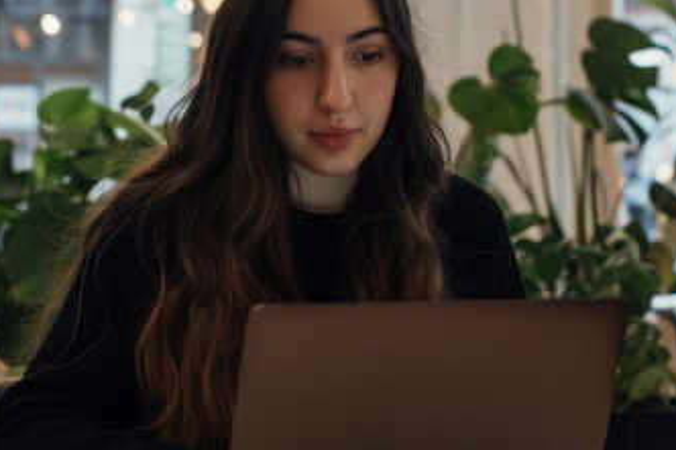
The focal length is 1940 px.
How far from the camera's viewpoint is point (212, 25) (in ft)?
7.40

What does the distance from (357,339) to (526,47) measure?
5228mm

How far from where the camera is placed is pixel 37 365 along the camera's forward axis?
2242 millimetres

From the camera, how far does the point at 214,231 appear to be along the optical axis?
2.24 meters

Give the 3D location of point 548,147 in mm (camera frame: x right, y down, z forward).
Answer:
(735, -270, 6771)

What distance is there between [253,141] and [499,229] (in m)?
0.45

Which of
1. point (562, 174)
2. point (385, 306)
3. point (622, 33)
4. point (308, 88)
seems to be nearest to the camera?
point (385, 306)

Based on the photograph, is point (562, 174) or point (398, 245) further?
point (562, 174)

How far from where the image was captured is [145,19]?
6.83m

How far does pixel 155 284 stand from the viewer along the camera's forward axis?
228cm

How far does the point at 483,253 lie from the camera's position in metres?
2.51

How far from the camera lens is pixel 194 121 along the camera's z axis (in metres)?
2.30

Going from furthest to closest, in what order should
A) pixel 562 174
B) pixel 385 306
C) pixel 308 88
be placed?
pixel 562 174, pixel 308 88, pixel 385 306

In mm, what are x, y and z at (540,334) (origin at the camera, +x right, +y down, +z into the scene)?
(173, 94, 1664)

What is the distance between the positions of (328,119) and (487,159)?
2134 millimetres

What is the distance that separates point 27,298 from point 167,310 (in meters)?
1.45

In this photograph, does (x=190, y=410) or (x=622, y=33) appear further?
(x=622, y=33)

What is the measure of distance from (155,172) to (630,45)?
2279 millimetres

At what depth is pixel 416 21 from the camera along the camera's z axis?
2637mm

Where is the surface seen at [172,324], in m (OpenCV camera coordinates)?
(-0.19, 0.11, 2.24)

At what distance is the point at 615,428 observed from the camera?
3.88m

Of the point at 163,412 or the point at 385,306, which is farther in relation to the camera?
the point at 163,412

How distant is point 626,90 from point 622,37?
0.40 feet
